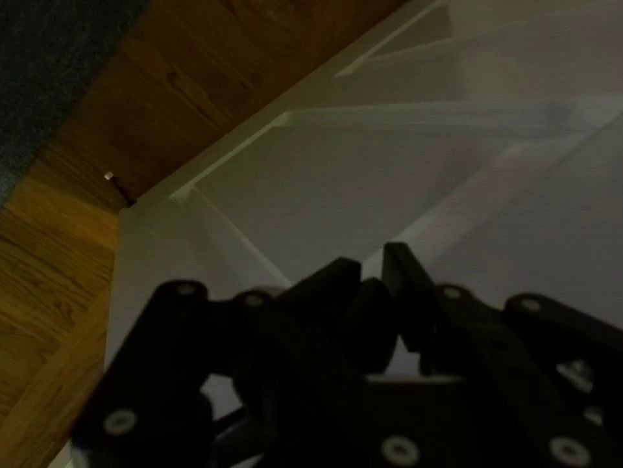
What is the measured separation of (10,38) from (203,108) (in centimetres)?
36.6

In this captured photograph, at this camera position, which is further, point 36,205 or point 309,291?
point 36,205

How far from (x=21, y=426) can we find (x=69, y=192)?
1.734 feet

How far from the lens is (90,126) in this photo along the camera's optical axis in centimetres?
92.1

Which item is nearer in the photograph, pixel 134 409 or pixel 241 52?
pixel 134 409

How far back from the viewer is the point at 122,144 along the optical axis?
3.125ft

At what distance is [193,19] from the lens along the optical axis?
0.95 m

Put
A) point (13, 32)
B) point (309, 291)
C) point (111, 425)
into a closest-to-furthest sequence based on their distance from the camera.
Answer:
point (111, 425) < point (309, 291) < point (13, 32)

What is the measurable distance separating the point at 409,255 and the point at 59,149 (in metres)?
0.94

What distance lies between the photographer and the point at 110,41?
893mm

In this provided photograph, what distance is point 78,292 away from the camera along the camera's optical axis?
0.99 meters

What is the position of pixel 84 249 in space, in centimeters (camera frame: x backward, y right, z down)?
(-97.0, -47.7, 3.2)

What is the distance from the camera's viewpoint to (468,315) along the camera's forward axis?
11.8 cm

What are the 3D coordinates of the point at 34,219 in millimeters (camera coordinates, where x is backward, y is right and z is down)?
(-921, -556, -29)

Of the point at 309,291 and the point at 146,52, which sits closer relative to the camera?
the point at 309,291

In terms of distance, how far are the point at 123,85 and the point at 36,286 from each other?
0.45 m

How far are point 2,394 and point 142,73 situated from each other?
735mm

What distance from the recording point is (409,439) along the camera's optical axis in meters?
0.07

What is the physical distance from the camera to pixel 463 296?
13.0 cm

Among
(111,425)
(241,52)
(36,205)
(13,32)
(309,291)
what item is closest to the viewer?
(111,425)

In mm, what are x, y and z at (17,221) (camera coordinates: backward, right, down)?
(-910, -584, -25)

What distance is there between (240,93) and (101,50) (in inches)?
11.15

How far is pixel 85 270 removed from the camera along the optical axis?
3.221ft
